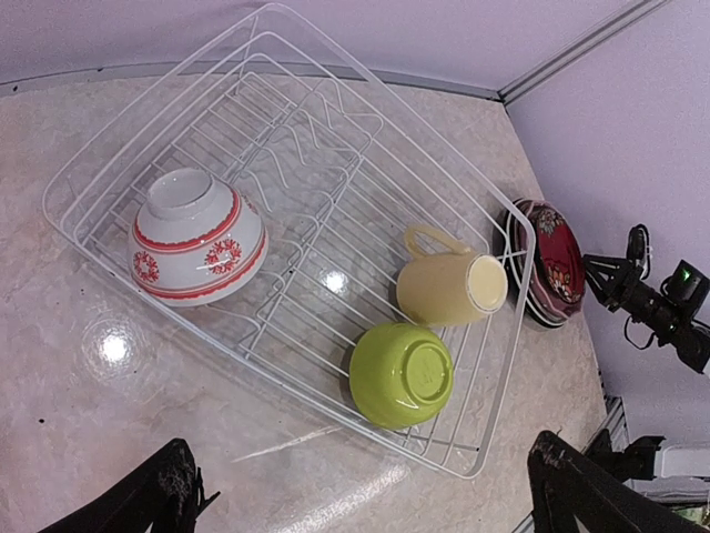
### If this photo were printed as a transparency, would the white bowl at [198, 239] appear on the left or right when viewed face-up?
left

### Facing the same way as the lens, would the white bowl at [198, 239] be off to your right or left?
left

